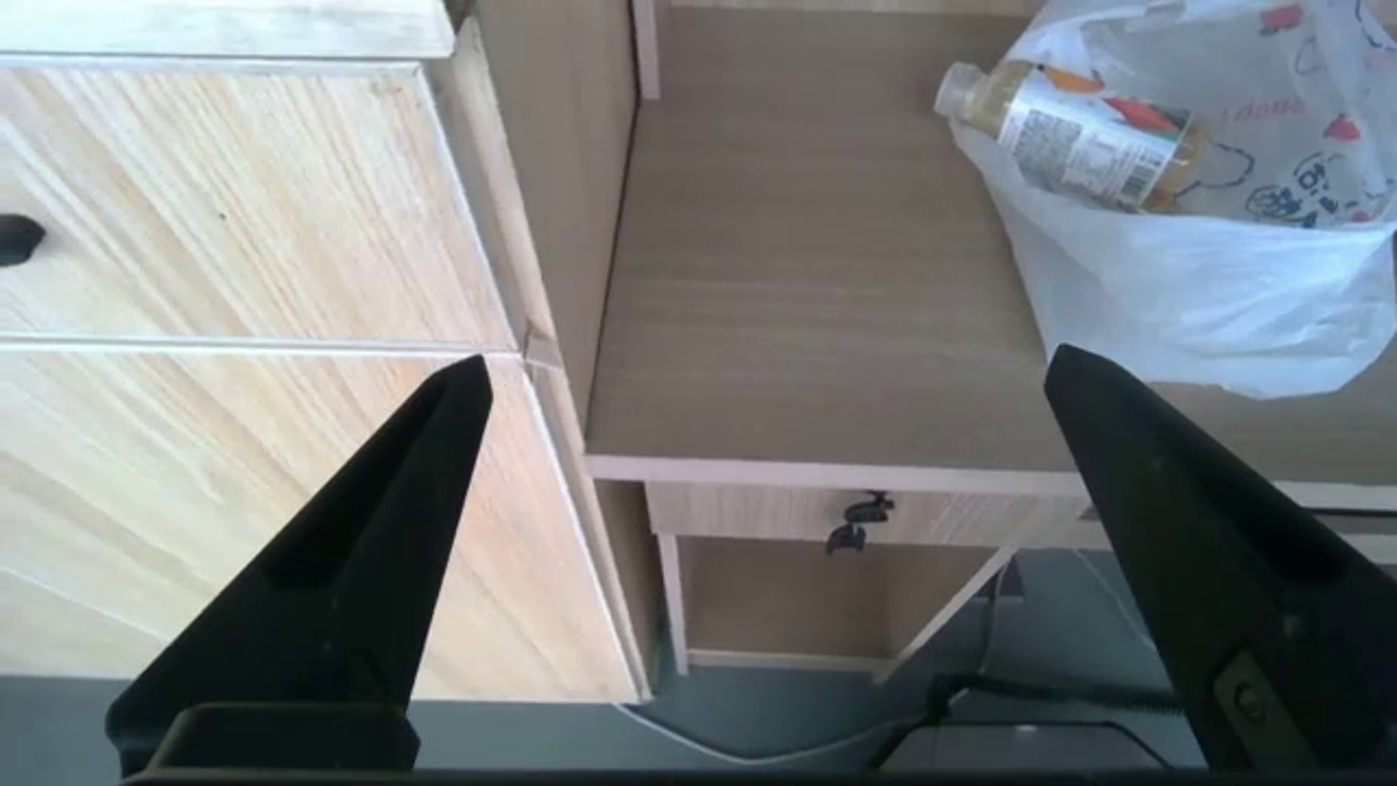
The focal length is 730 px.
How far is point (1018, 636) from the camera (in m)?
1.020
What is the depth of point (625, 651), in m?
0.722
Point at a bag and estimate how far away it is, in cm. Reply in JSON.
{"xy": [1234, 295], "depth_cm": 34.4}
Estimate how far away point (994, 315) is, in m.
0.449
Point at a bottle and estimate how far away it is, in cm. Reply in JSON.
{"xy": [1107, 145], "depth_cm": 46.6}
